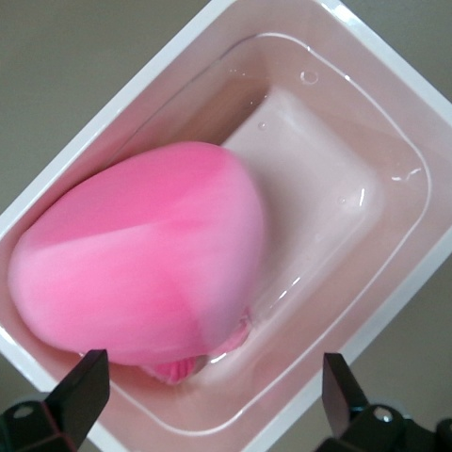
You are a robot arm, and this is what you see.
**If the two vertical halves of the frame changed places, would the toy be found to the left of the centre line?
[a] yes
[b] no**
b

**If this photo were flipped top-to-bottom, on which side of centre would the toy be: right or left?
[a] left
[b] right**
a

